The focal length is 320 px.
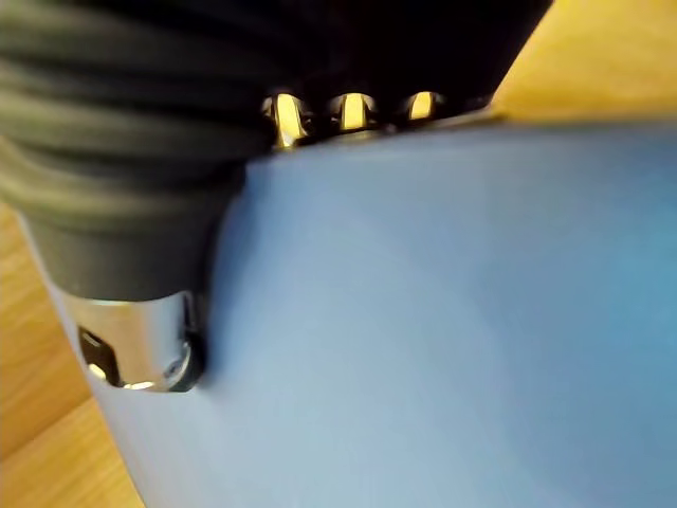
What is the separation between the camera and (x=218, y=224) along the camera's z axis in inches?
3.26

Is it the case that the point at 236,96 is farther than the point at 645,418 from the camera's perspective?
Yes

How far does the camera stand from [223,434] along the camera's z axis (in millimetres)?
107

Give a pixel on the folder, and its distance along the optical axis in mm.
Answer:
(444,339), 57 mm

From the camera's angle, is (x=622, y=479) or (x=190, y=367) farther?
(x=190, y=367)

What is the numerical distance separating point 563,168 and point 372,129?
0.136 feet

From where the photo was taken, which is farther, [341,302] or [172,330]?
[172,330]

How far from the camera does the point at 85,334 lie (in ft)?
0.297

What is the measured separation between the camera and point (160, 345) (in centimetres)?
9.1

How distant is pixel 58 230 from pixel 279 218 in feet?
0.136

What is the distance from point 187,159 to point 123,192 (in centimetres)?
1.4

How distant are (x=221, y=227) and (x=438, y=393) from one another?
0.209ft

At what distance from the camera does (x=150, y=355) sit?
92mm

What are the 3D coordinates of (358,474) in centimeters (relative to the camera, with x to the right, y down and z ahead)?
(0.7, 5.1, 7.9)

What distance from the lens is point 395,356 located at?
0.209 feet

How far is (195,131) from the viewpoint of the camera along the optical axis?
64 millimetres

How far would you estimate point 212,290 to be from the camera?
0.298 feet

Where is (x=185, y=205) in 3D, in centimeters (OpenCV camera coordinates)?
(-3.3, -1.4, 7.3)
